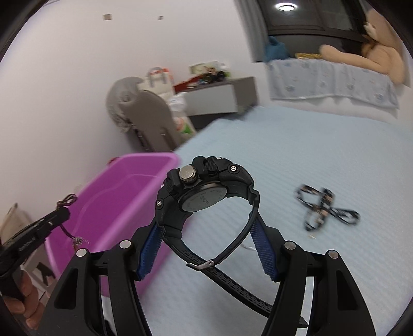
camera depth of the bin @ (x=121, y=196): 0.440 m
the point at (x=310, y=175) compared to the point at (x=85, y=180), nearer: the point at (x=310, y=175)
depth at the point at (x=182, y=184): 0.088 m
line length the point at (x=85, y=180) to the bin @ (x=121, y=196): 0.974 m
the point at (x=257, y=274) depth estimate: 0.259 m
